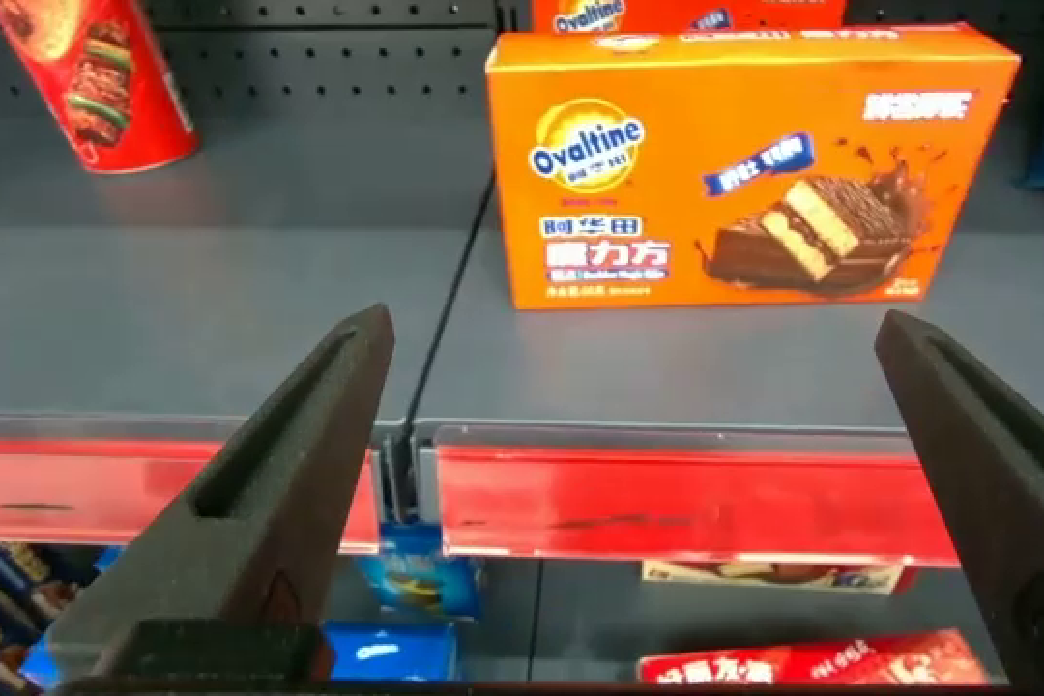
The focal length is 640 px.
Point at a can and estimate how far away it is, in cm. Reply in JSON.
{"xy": [105, 78], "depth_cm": 35.2}
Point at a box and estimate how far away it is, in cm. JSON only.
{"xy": [741, 165], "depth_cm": 23.1}
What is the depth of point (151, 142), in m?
0.38
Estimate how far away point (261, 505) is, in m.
0.08
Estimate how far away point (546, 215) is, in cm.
24.4
